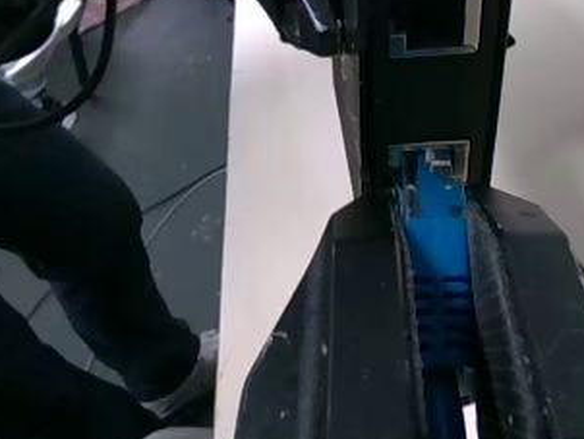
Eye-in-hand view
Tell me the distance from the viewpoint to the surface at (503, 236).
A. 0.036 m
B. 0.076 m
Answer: B. 0.076 m
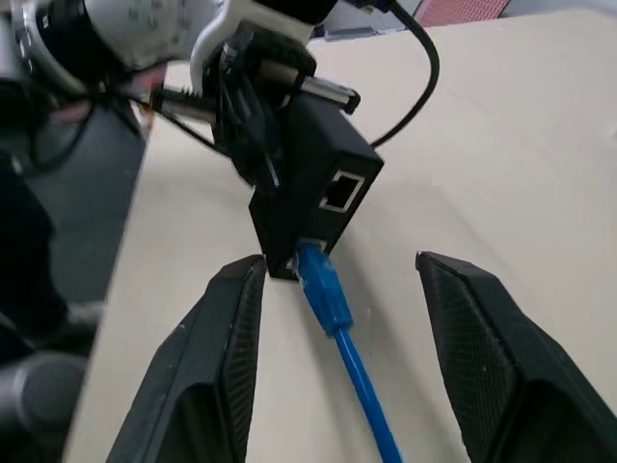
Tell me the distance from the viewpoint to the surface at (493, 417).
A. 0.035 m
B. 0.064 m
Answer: B. 0.064 m
